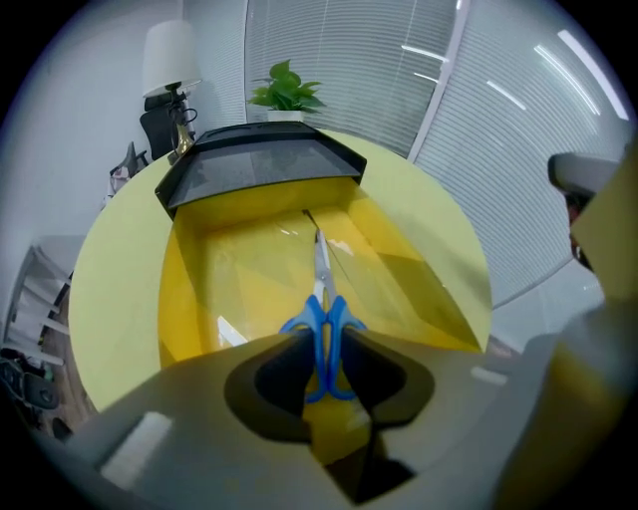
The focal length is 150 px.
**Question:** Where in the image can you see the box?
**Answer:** 200,280

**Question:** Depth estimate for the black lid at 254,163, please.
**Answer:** 0.150m

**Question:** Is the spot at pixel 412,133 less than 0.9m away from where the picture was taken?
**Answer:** yes

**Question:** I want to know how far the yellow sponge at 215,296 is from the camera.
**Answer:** I can't see the yellow sponge here.

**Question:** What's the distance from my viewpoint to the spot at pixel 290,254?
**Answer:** 0.157m

